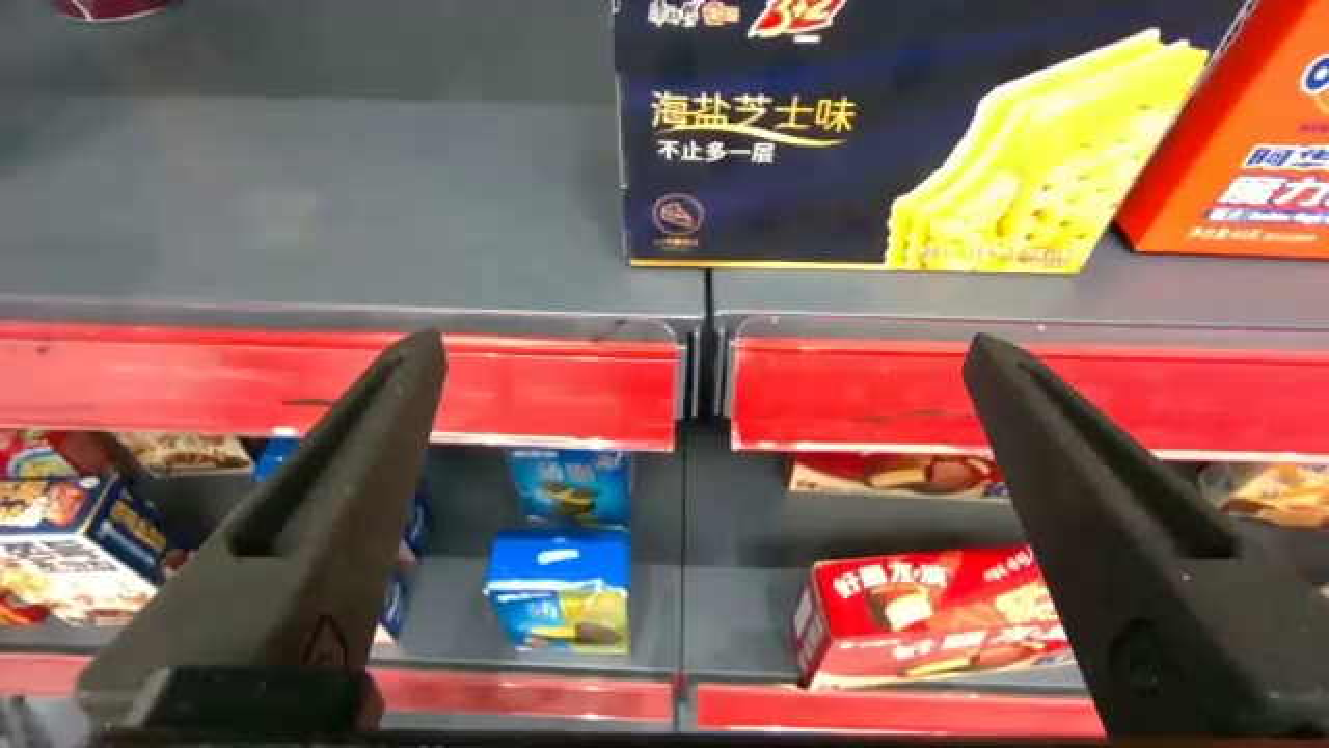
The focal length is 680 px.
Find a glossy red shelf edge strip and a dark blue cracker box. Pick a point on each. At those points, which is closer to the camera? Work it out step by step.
Glossy red shelf edge strip: at (736, 707), depth ≈ 55.3 cm
Dark blue cracker box: at (561, 570), depth ≈ 48.4 cm
Comparison: 48.4 < 55.3
Closer to the camera: dark blue cracker box
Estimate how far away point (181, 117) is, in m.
0.314
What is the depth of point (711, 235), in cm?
23.5
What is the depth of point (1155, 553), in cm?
7.9
